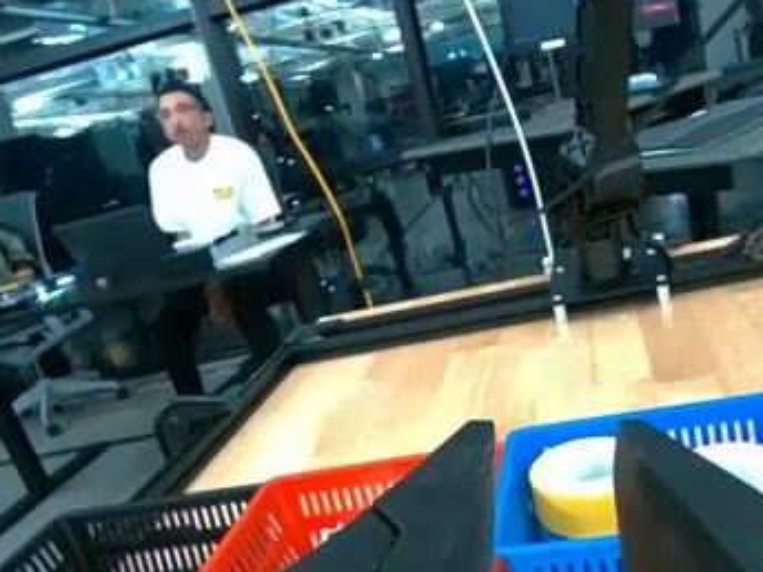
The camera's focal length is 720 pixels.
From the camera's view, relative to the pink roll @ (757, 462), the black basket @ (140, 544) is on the left.
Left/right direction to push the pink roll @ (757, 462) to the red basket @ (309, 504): left.
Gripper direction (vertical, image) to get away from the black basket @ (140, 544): up.
